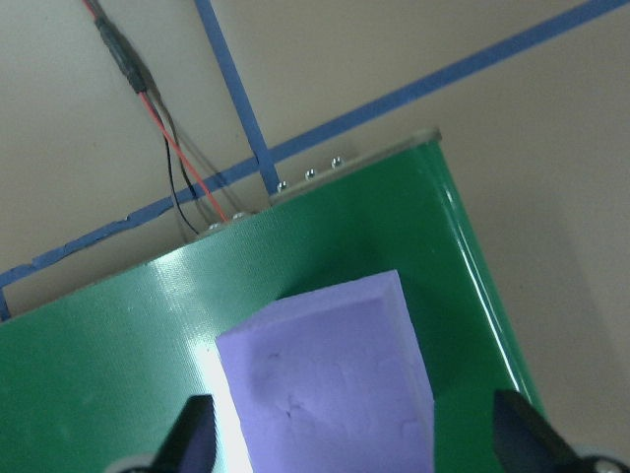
point-to-point distance the block at 331,380–the surface at 167,27 = 26.3 centimeters.
farther target (the block at 331,380, the surface at 383,116) = The surface at 383,116.
camera-to-surface at 126,90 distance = 31.3 centimeters.
camera-to-surface at 167,27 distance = 30.2 centimeters.
depth margin the surface at 366,93 over the surface at 389,204 = 7.1 centimeters.
the surface at 301,126 depth (from camera) = 28.2 centimeters.
depth at the surface at 363,45 = 27.0 centimeters.
distance from the surface at 363,45 to the surface at 301,126 = 6.0 centimeters.
